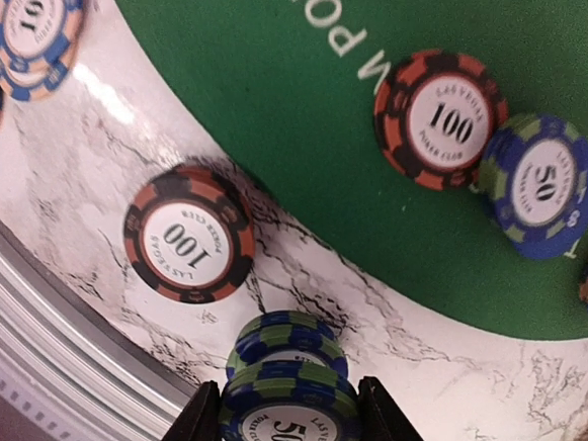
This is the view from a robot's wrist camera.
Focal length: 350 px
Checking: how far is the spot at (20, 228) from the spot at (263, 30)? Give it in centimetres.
12 centimetres

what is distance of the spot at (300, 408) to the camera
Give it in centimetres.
Roughly 8 centimetres.

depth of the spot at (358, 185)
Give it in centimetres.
Looks like 10 centimetres.

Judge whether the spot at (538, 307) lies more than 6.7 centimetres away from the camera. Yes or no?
Yes.

